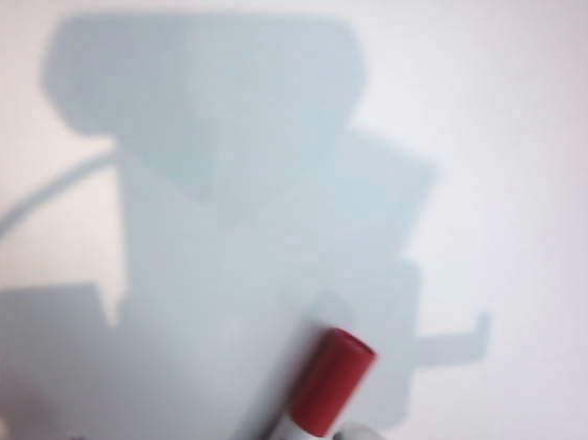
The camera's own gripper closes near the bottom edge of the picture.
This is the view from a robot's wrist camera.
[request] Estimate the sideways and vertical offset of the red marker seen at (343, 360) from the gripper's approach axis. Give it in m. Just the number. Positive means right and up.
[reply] +0.036, -0.030
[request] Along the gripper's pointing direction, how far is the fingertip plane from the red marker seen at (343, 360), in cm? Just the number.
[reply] 5.2
